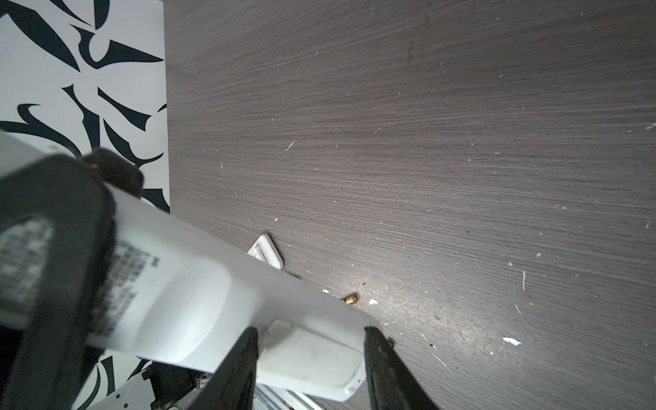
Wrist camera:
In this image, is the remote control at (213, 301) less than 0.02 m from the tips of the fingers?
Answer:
No
